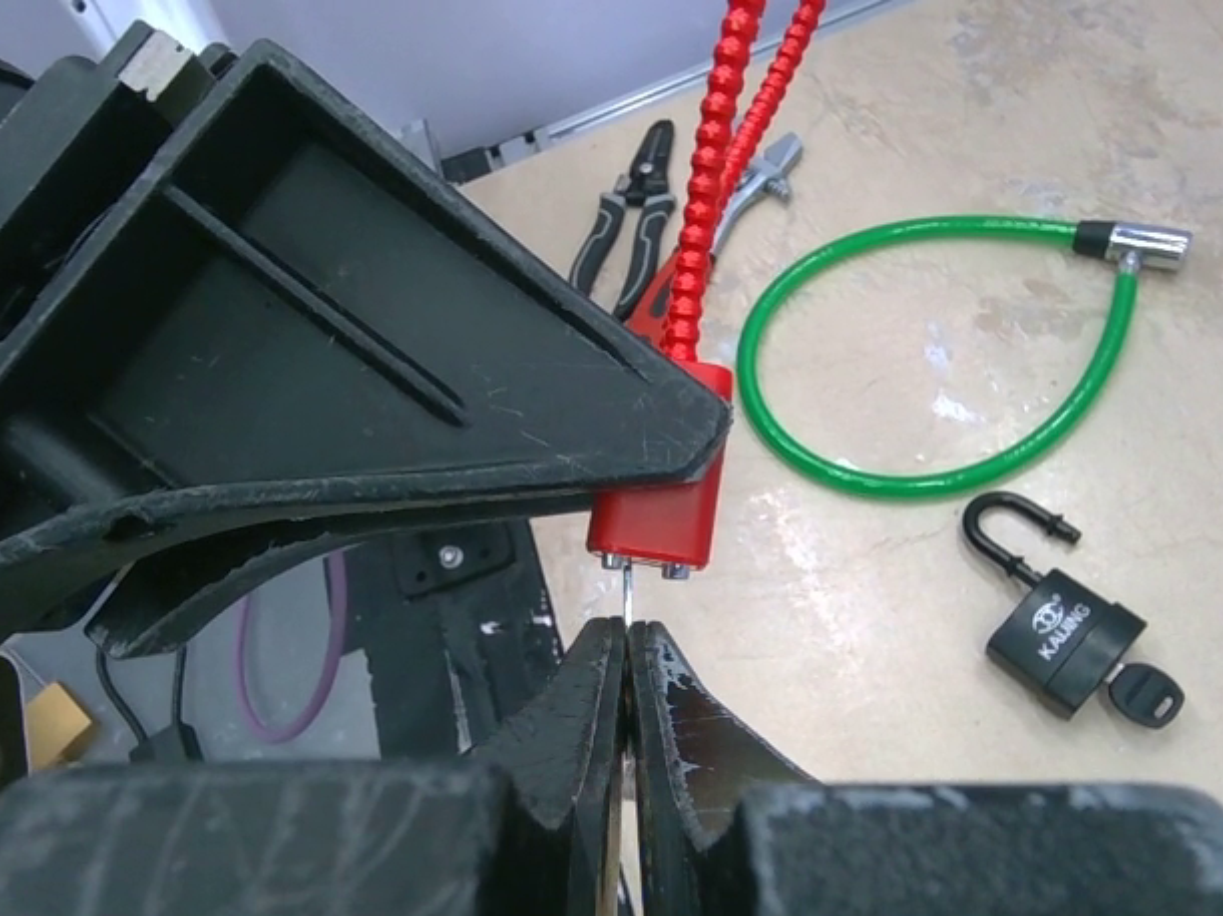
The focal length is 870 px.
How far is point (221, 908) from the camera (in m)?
0.030
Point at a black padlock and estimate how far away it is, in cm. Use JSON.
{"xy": [1065, 636], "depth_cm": 39.6}
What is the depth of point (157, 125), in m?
0.122
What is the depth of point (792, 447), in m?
0.489
